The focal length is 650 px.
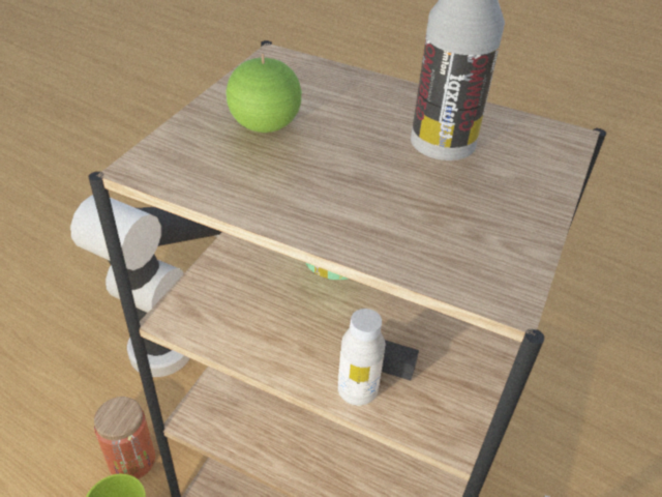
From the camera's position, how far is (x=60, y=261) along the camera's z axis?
1.452m

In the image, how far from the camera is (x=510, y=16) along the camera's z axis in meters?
2.542

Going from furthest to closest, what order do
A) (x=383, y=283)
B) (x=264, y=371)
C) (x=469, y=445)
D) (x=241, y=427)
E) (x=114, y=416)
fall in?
(x=114, y=416)
(x=241, y=427)
(x=264, y=371)
(x=469, y=445)
(x=383, y=283)

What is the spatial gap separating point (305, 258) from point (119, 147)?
138.3 centimetres

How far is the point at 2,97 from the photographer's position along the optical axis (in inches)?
76.39

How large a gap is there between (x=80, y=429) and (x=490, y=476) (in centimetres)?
72.3

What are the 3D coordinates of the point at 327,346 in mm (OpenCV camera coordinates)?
(-4, 112, 747)

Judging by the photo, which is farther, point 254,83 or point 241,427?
point 241,427

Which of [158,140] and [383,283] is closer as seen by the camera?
[383,283]

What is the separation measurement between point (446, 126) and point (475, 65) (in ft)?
0.216

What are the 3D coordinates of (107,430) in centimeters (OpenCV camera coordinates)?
(-34.2, 27.8, 99.5)

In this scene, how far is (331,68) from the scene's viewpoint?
30.65 inches

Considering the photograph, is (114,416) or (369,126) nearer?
(369,126)

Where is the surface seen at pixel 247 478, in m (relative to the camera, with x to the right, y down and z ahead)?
(-0.139, 0.384, 1.085)

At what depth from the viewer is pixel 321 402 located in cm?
69.1

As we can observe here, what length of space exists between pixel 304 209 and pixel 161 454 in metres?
0.529

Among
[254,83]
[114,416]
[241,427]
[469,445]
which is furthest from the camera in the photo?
[114,416]

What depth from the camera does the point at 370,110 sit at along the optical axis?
28.08 inches

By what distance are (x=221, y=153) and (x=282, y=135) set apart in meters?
0.069

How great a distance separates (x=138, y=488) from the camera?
989mm

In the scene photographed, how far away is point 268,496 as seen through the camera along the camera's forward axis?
41.90 inches

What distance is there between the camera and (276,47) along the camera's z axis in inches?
32.03

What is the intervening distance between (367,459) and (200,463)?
367 mm
